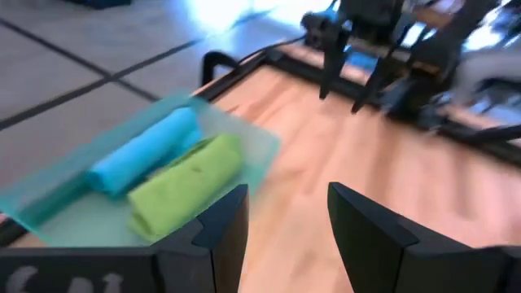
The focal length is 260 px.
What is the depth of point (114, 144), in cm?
34.0
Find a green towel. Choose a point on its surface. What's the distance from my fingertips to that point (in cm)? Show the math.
Where the fingertips would meet: at (287, 195), depth ≈ 11.0 cm
Green towel: at (171, 198), depth ≈ 28.8 cm
Forward = object depth - fingertip depth = 28.8 - 11.0 = 17.8 cm
Right of the fingertips ≈ -11.0 cm
Down from the fingertips ≈ 3.5 cm
Straight-line distance = √(forward² + right² + down²) = √(17.8² + (-11.0)² + 3.5²) = 21.2 cm
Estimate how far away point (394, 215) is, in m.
0.074
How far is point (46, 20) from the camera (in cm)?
208.2
